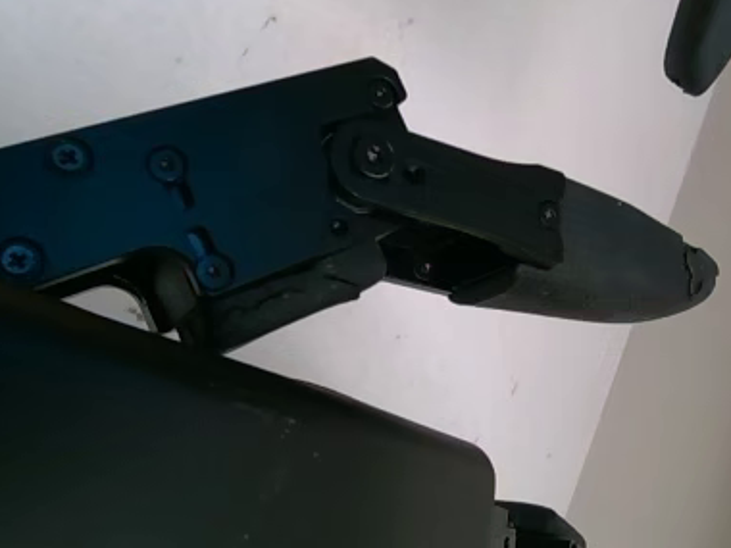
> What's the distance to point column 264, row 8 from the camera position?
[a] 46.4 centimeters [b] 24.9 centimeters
b
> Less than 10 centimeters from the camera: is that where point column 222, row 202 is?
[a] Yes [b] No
a
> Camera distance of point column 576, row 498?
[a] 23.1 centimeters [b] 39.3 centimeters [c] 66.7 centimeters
c
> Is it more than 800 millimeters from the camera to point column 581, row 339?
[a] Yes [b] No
b
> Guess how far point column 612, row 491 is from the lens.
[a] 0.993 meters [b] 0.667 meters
b
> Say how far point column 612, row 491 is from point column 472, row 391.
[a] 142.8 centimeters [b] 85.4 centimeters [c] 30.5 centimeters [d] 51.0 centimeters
c
